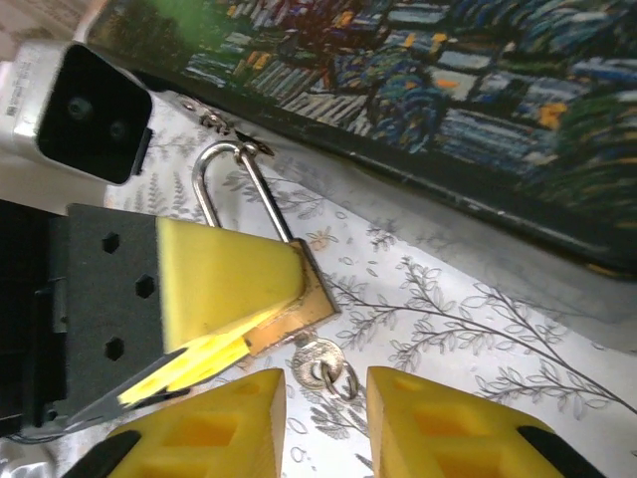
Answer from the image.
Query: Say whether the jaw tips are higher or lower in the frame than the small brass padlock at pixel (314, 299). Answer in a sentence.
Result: The jaw tips are lower in the frame.
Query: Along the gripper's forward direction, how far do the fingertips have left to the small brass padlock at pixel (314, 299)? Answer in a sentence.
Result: Along where the gripper points, the separation between its tips and the small brass padlock at pixel (314, 299) is 2.4 cm.
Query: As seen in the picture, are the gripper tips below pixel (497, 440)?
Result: No.
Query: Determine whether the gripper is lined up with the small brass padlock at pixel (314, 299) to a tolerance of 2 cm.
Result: Yes.
